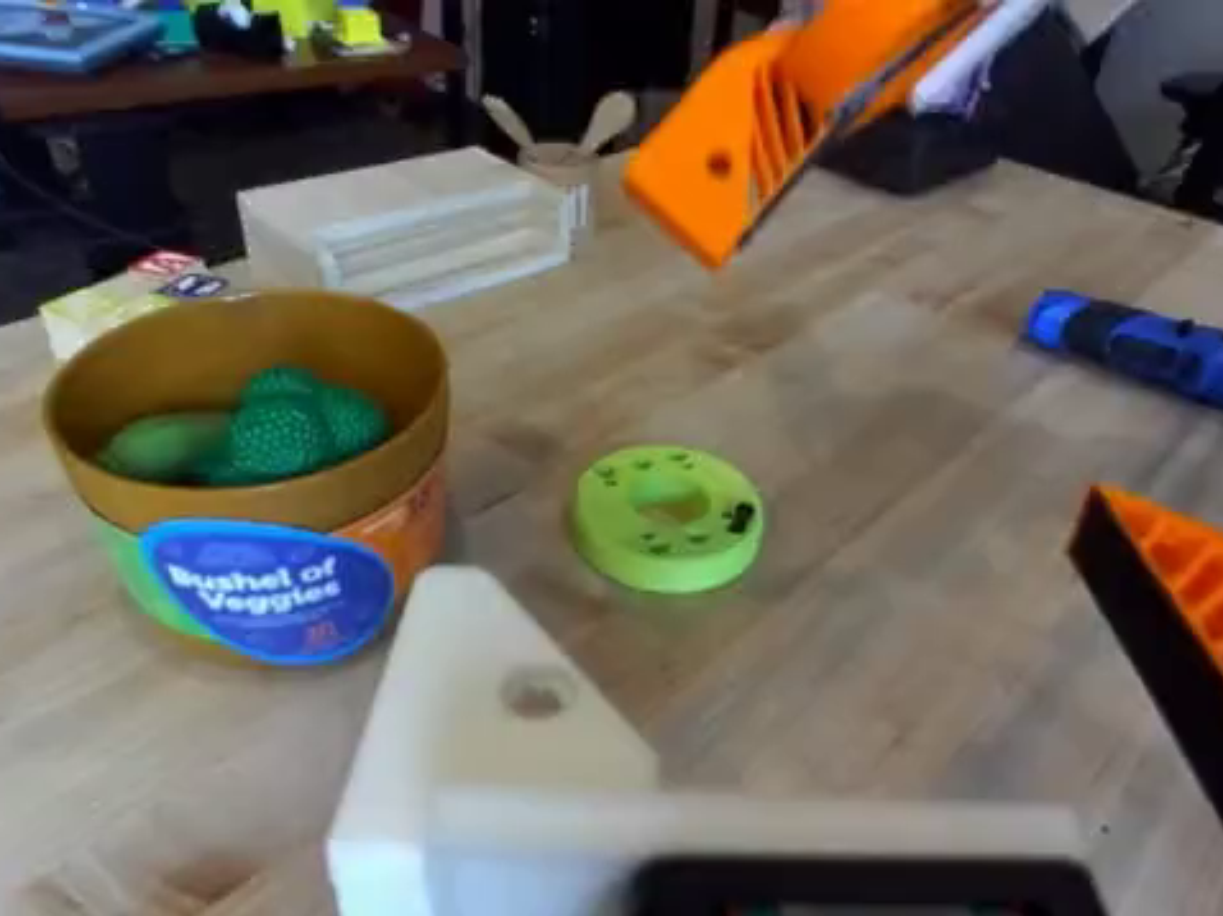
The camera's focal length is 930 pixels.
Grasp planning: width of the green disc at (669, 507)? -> 8.7 cm
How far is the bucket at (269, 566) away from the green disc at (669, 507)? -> 18.8 cm
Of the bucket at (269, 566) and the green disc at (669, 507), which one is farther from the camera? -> the green disc
